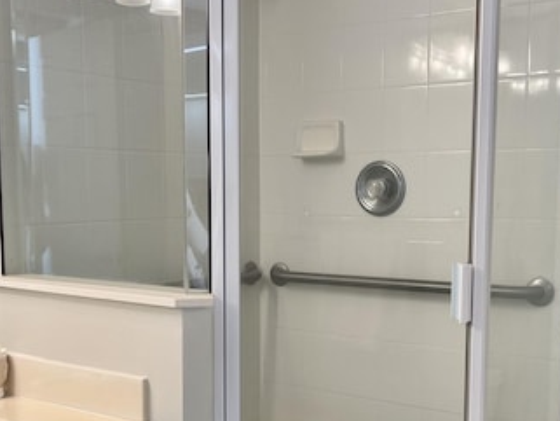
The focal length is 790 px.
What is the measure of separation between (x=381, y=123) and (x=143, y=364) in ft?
3.47

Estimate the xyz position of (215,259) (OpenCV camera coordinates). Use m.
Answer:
(-0.14, 0.11, 1.72)

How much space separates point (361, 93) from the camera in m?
2.36

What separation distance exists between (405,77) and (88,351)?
1.19m

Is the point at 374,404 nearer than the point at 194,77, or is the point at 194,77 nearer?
the point at 194,77

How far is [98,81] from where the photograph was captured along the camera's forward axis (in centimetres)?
208

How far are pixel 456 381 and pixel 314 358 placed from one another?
17.9 inches

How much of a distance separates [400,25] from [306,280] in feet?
2.57

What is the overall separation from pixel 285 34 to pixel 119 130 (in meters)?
0.51

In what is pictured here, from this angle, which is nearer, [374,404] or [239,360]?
[239,360]

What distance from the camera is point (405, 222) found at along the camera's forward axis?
227cm

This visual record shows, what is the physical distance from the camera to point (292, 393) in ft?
7.22

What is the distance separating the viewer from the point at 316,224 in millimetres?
2336

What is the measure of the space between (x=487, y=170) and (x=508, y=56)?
33 centimetres

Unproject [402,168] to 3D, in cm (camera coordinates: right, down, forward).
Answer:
(35, -12, 228)

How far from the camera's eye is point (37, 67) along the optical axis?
2085 millimetres

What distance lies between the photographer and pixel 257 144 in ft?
6.32

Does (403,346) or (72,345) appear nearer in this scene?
(72,345)

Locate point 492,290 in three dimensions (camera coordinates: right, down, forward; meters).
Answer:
(0.53, 0.20, 1.95)

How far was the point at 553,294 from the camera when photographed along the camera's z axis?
2294 mm

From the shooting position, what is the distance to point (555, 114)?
2.26 metres
